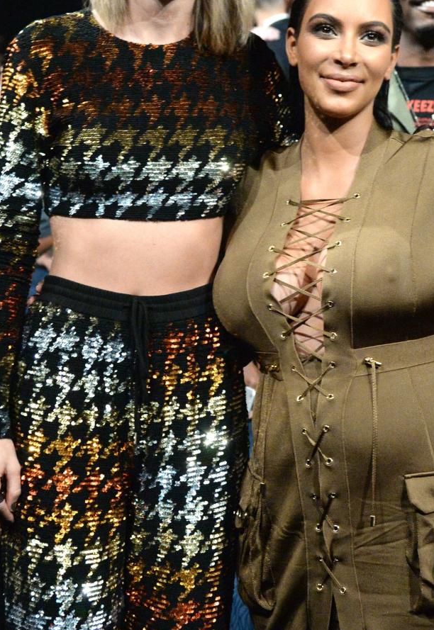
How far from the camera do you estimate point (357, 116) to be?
1.75m

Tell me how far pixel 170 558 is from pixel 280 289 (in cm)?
47

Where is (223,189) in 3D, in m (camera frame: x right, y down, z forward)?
(0.01, -0.21, 1.78)

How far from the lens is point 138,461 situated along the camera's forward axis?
175 cm

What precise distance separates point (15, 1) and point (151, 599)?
683 cm

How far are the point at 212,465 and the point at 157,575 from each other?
20 centimetres

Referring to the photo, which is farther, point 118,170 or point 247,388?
point 247,388

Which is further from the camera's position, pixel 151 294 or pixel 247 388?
pixel 247 388

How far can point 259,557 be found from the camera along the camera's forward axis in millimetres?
1789

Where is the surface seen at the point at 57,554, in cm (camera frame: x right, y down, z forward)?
(-25, 38, 170)

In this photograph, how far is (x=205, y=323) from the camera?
5.79 feet

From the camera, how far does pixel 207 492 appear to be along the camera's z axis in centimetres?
175

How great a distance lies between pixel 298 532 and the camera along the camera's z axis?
5.74ft

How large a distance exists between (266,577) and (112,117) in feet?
2.66

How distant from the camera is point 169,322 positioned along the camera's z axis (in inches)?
68.2

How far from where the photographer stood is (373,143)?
1761 mm

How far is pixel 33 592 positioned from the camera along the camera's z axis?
1.72m

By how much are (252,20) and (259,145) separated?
24 cm

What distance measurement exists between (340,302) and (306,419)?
0.65 feet

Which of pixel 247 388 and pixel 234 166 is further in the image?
pixel 247 388

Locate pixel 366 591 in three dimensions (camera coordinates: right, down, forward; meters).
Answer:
(0.24, 0.44, 1.69)
